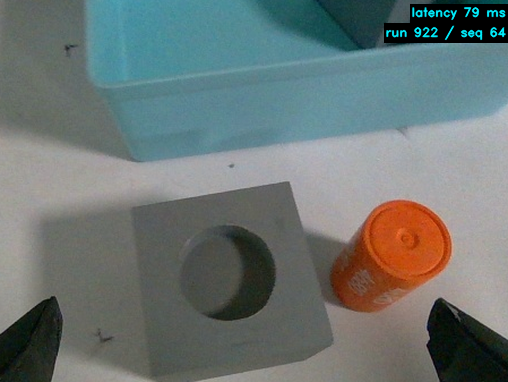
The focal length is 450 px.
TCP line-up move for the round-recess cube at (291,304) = Right by 39mm / down by 84mm.
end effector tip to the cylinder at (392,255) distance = 160mm.
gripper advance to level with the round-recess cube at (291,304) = 93mm.
